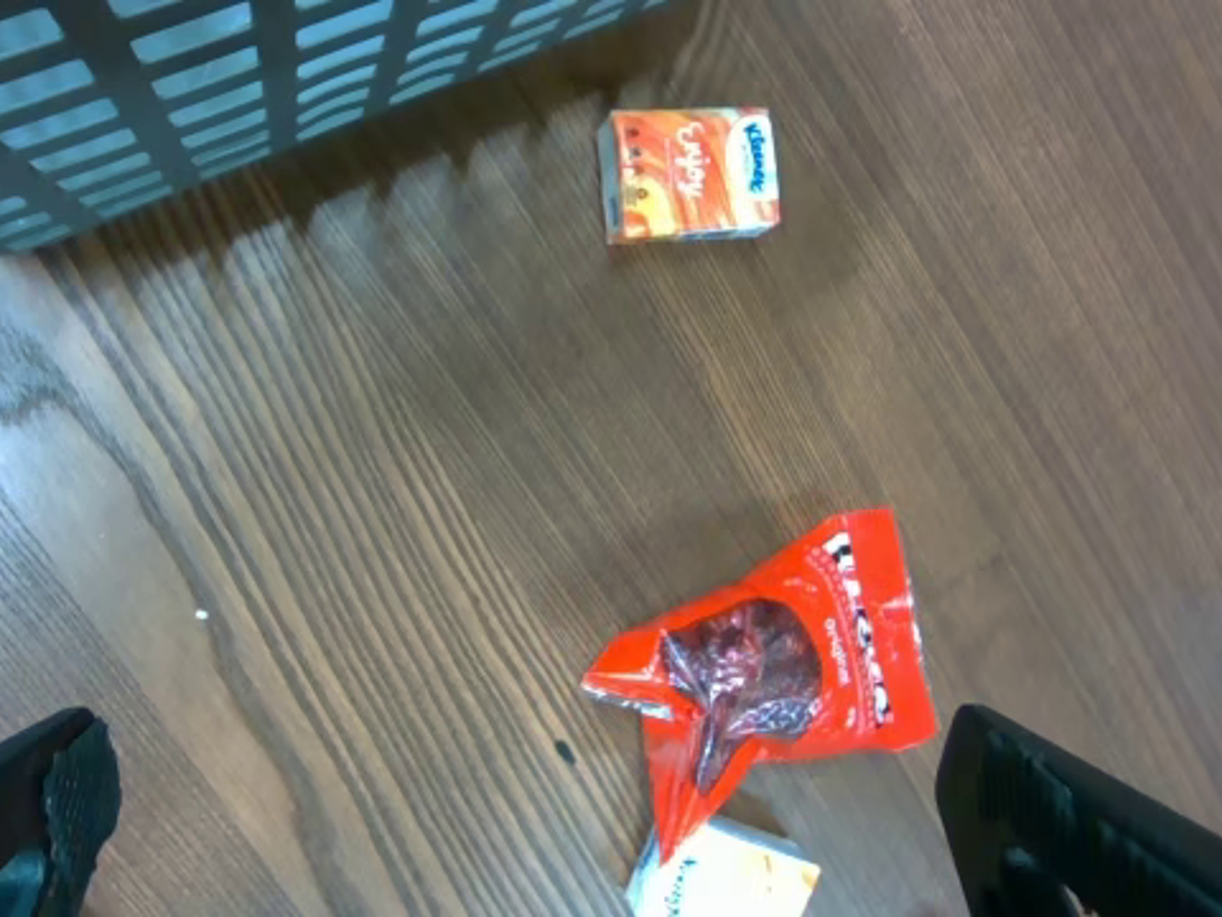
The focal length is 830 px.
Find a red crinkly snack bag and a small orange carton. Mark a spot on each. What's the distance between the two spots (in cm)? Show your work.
Red crinkly snack bag: pixel (772, 673), depth ~ 34.3 cm
Small orange carton: pixel (688, 161), depth ~ 35.0 cm
Gap across the image ~ 21.8 cm
Depth gap = 35.0 - 34.3 = 0.7 cm
Straight-line distance = sqrt(gap across the image**2 + depth gap**2) = sqrt(21.8**2 + 0.7**2) = 21.8 cm
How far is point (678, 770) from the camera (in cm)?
34.1
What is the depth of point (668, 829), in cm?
33.9
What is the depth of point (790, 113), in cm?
39.1
